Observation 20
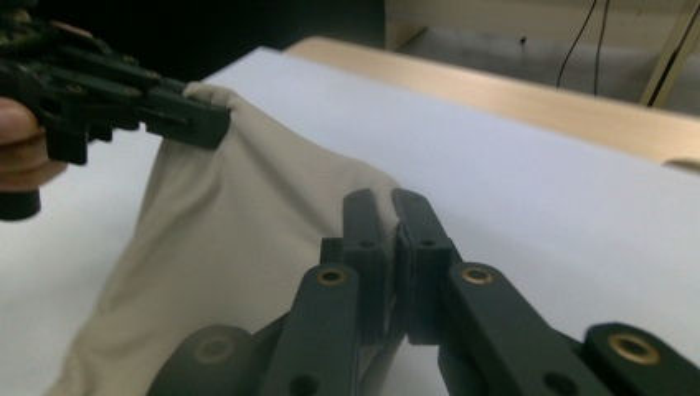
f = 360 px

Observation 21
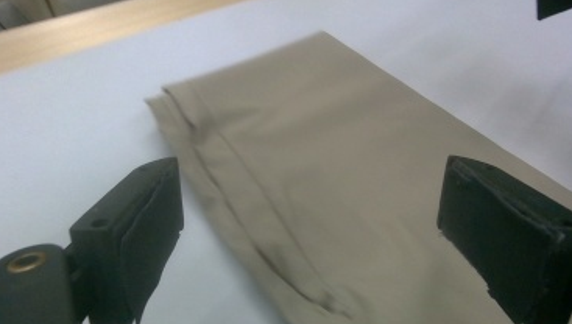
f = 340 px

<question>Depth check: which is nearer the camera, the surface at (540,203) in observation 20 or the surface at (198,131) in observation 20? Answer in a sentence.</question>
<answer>Of the surface at (540,203) in observation 20 and the surface at (198,131) in observation 20, nearest the camera position is the surface at (198,131) in observation 20.</answer>
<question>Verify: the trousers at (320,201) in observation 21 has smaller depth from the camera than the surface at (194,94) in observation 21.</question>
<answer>yes</answer>
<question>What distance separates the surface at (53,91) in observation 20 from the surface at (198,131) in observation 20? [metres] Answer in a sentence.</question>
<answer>Taking depth into account, the surface at (53,91) in observation 20 and the surface at (198,131) in observation 20 are 0.063 metres apart.</answer>
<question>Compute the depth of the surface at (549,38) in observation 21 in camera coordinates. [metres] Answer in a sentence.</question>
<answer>As far as I can tell, the surface at (549,38) in observation 21 is 0.350 metres from the camera.</answer>
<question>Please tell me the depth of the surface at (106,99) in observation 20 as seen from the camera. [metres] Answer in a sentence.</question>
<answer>Relative to the camera, the surface at (106,99) in observation 20 sits at a depth of 0.172 metres.</answer>
